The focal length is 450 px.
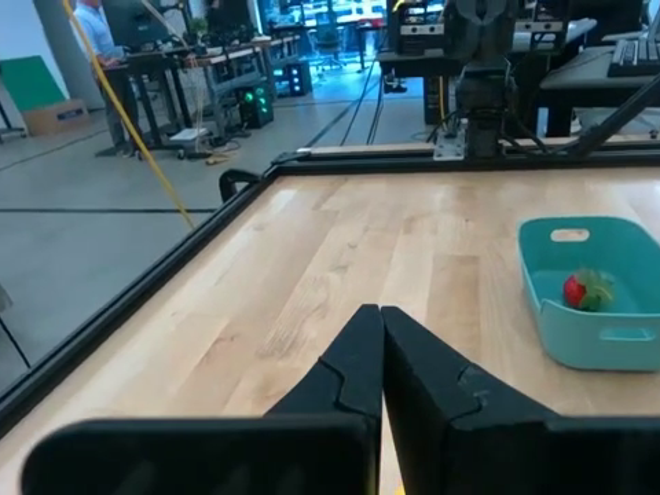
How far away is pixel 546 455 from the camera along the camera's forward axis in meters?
0.036

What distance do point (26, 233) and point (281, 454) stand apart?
12.313 ft

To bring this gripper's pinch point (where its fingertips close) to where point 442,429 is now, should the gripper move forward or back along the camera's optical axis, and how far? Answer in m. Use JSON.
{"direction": "back", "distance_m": 0.049}

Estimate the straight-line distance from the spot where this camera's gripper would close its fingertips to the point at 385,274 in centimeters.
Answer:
37.6

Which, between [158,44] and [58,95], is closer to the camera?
[158,44]

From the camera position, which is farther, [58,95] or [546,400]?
[58,95]

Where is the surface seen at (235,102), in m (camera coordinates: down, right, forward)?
(-1.593, -1.032, 4.930)

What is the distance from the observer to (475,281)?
446 mm

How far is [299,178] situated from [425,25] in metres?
0.642

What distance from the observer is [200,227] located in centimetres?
62.1

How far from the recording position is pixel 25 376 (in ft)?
1.221

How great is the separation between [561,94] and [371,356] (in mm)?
1104

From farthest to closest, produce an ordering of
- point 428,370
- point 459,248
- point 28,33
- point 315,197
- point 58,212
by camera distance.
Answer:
point 28,33, point 58,212, point 315,197, point 459,248, point 428,370

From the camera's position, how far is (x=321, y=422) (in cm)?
3.6

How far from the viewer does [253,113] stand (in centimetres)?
497.4

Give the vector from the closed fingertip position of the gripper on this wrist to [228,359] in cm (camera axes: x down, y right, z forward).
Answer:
(7.7, -10.1, 27.8)

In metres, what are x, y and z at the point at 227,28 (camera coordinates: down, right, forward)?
(-2.266, -1.056, 4.630)

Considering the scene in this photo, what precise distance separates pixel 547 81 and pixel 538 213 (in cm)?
59.5

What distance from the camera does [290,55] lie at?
5167 mm

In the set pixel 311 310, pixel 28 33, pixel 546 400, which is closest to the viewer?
pixel 546 400

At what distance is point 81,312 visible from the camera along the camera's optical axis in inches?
83.08

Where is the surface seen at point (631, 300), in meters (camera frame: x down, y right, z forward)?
(0.047, 0.267, 0.381)

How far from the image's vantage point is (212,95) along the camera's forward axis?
15.161 ft

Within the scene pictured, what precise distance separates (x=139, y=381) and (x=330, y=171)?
52.1cm

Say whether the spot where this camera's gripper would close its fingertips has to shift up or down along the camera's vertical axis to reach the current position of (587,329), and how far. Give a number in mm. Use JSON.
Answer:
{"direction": "down", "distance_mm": 35}

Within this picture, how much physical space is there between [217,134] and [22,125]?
318.1 centimetres

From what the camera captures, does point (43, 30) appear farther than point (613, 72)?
Yes
